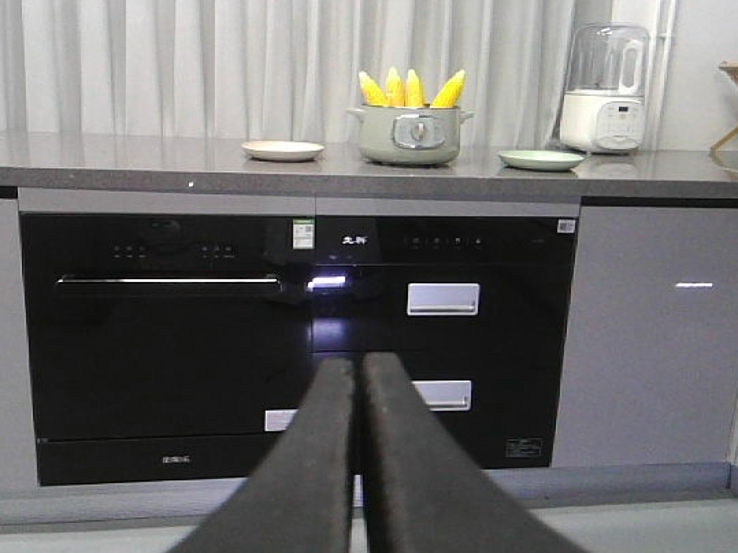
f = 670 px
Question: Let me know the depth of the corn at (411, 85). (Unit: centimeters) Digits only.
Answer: 165.6

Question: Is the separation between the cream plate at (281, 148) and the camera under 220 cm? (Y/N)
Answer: Y

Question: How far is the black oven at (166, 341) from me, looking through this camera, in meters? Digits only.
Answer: 1.467

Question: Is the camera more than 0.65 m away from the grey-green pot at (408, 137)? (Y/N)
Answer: Y

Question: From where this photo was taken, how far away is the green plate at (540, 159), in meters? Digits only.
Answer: 1.611

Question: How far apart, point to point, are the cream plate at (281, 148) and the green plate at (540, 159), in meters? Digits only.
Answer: 0.626

